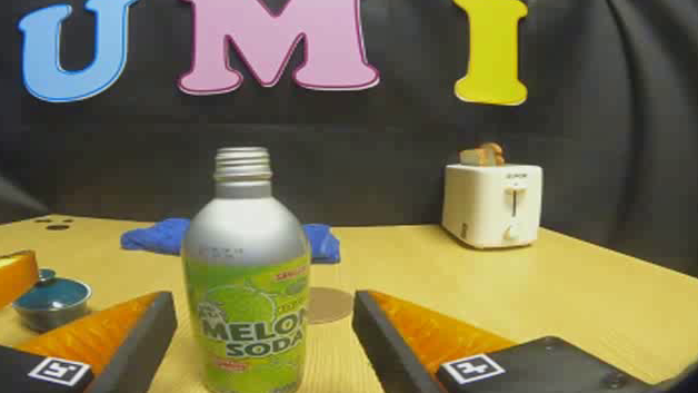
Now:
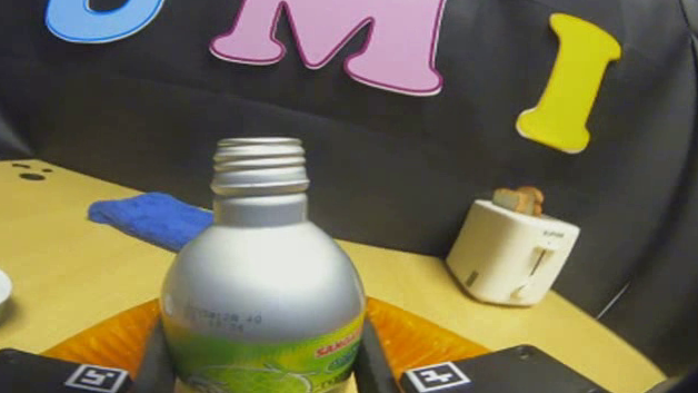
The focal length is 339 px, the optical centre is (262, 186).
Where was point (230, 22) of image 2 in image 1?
[189, 61]
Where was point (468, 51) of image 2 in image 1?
[392, 42]
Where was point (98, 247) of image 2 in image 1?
[137, 266]
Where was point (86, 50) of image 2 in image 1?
[71, 108]
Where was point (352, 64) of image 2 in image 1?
[300, 75]
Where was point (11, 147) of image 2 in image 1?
[26, 207]
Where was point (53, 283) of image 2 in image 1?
[111, 294]
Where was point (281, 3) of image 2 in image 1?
[226, 36]
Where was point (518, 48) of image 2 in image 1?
[433, 28]
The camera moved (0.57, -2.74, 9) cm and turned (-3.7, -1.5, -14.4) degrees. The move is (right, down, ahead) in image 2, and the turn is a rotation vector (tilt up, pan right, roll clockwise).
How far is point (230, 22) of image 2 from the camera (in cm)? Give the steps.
Match in image 1: (189, 61)
Lens distortion: too large to triangulate
Estimated depth: about 46.1 cm
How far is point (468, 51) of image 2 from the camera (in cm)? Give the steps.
Match in image 1: (392, 42)
Lens distortion: too large to triangulate
Estimated depth: about 40.8 cm
